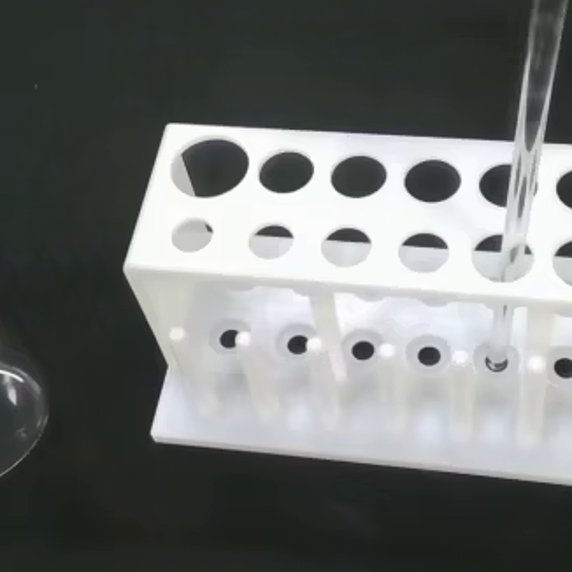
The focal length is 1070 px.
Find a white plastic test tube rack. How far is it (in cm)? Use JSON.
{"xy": [309, 271], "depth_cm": 38.7}
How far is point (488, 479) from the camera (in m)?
0.43
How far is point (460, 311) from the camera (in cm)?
46.6
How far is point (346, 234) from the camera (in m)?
0.41
